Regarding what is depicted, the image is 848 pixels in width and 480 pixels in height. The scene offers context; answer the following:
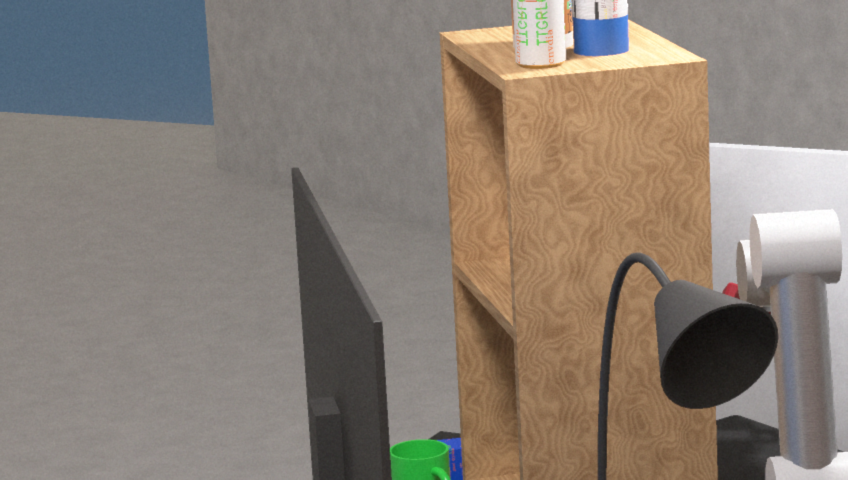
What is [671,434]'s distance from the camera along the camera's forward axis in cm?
272.9

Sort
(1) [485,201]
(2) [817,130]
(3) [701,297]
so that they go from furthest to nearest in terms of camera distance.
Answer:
(2) [817,130], (1) [485,201], (3) [701,297]

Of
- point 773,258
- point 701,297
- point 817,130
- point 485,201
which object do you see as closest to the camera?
point 701,297

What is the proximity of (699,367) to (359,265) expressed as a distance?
4450mm

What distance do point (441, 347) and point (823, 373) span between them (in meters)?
3.365

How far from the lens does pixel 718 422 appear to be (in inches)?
126.09

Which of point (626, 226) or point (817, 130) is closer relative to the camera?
point (626, 226)

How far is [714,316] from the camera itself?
7.477 feet

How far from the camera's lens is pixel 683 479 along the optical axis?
274.5cm

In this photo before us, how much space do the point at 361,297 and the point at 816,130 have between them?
368.0cm

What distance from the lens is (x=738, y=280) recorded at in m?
2.907

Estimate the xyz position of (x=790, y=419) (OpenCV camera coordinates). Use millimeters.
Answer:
(381, 187, 2608)

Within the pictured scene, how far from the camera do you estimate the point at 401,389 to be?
565.6 cm

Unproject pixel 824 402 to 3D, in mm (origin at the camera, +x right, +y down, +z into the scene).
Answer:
(416, 169, 2606)

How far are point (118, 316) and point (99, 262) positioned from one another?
1.815 ft

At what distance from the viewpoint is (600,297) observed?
267.2cm

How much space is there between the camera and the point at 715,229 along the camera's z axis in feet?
10.926

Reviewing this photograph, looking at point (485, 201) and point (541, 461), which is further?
point (485, 201)

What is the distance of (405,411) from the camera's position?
5505 millimetres

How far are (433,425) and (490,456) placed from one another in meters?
2.404

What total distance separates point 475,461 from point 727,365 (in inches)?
30.62

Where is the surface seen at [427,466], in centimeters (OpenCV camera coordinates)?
(0.4, 26.0, 287.4)

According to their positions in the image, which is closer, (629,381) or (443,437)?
(629,381)
